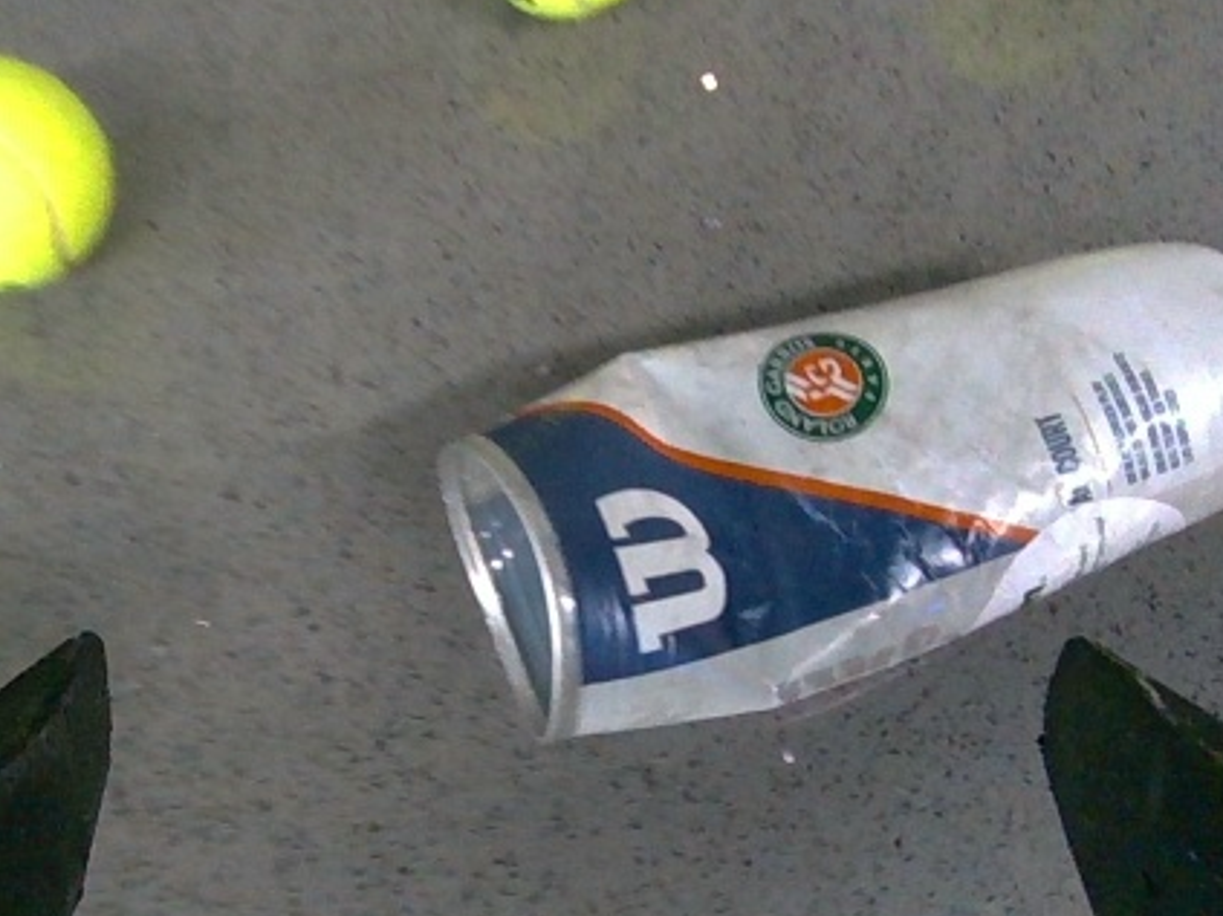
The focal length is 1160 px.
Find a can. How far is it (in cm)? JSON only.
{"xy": [744, 521], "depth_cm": 25.1}
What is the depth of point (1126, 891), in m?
0.09
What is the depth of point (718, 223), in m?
0.37
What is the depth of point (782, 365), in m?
0.28
